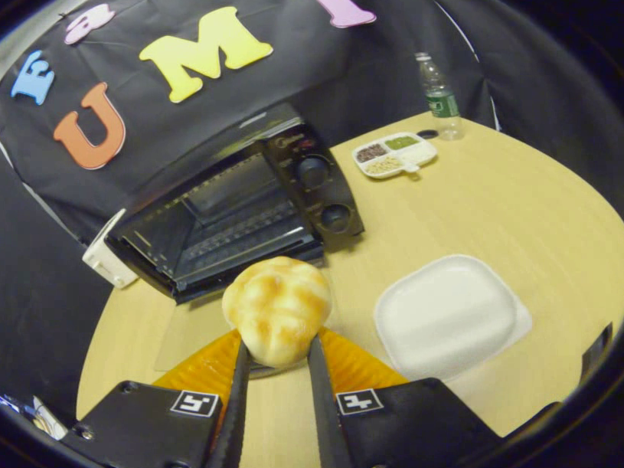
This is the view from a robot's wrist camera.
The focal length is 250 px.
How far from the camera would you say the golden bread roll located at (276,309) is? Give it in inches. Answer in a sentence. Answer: The distance from the camera to the golden bread roll located at (276,309) is 5.0 inches.
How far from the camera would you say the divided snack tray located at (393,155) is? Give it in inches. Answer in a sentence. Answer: The distance from the camera to the divided snack tray located at (393,155) is 17.4 inches.
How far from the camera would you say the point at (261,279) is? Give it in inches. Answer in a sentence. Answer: The distance from the camera to the point at (261,279) is 5.5 inches.
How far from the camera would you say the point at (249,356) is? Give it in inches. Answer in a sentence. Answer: The distance from the camera to the point at (249,356) is 4.4 inches.
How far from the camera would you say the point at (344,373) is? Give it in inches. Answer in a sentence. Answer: The distance from the camera to the point at (344,373) is 3.6 inches.
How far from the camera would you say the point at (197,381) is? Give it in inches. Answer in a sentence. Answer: The distance from the camera to the point at (197,381) is 3.0 inches.
